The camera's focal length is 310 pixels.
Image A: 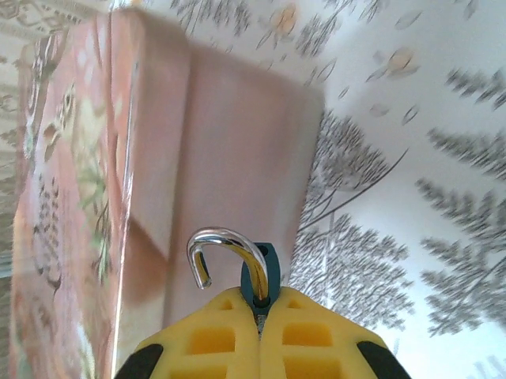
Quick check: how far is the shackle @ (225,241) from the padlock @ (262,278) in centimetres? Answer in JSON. {"result_cm": 1.4}
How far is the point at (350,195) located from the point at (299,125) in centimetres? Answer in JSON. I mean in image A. {"result_cm": 3.6}
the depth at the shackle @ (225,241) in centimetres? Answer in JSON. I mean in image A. {"result_cm": 7.9}
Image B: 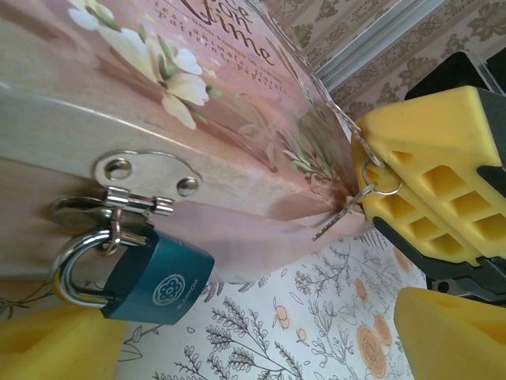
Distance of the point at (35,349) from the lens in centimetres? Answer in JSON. {"result_cm": 6.1}
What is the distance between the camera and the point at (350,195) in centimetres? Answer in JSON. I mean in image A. {"result_cm": 13.0}
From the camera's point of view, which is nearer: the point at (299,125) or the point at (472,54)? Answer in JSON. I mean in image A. {"result": "point at (472,54)"}
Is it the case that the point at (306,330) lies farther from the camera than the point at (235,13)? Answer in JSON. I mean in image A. {"result": false}
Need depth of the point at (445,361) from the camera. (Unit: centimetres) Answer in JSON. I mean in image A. {"result_cm": 10.6}
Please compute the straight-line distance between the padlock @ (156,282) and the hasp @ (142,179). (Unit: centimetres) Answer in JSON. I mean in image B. {"result_cm": 2.7}
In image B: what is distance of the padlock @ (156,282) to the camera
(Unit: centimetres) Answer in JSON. {"result_cm": 7.6}
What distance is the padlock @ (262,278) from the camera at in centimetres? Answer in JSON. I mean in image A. {"result_cm": 8.2}
